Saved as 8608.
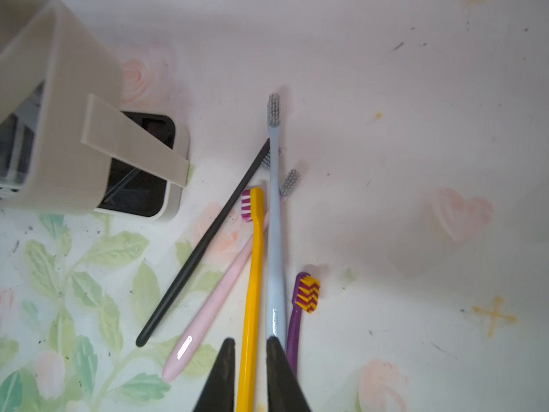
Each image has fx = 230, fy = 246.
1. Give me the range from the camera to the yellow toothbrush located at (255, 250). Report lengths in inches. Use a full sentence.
The camera is 6.9 in from the yellow toothbrush located at (255, 250).
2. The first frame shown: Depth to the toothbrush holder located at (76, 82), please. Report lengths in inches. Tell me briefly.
Its depth is about 3.4 in.
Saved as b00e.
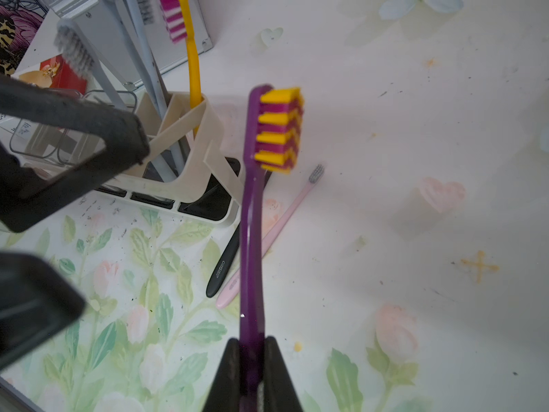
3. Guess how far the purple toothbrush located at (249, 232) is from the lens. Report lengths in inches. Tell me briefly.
Close to 3.1 in.
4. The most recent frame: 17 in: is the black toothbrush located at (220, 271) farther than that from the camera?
No.
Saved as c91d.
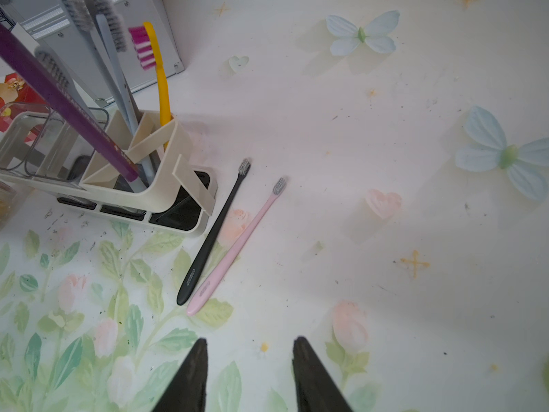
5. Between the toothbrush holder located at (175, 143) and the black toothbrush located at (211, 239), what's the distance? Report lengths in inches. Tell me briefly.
4.6 in
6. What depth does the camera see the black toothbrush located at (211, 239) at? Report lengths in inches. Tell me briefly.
About 10.8 in from the camera.
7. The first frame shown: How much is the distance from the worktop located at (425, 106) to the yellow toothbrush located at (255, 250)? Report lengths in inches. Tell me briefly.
My estimate is 6.4 in.
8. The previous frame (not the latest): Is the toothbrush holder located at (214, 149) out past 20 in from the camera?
No.
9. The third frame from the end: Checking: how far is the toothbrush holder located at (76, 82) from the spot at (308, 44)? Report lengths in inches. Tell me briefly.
Looks like 6.8 in.
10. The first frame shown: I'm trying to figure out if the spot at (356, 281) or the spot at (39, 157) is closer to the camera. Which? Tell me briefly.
It's the spot at (39, 157).
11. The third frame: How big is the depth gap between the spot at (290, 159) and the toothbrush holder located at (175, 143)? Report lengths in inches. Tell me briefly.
About 4.4 in.
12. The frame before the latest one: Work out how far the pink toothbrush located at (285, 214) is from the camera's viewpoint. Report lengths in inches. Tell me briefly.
10.3 in or so.
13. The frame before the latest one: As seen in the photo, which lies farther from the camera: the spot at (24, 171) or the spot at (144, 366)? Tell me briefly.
The farther one is the spot at (144, 366).
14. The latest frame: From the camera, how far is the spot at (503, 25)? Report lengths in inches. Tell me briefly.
The camera is 14.2 in from the spot at (503, 25).
